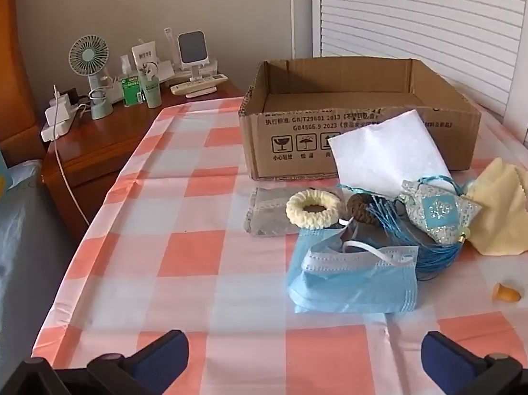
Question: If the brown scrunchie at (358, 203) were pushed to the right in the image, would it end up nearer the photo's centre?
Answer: no

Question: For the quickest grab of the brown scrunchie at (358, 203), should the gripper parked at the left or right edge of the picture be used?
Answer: right

